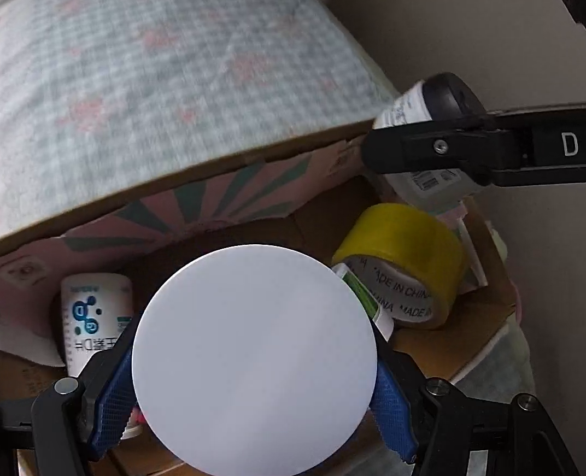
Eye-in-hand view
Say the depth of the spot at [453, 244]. about 207 mm
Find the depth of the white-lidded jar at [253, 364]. about 82 mm
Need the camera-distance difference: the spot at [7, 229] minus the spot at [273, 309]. about 114 mm
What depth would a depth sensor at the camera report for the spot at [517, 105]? about 394 mm
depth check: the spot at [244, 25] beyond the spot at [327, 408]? yes
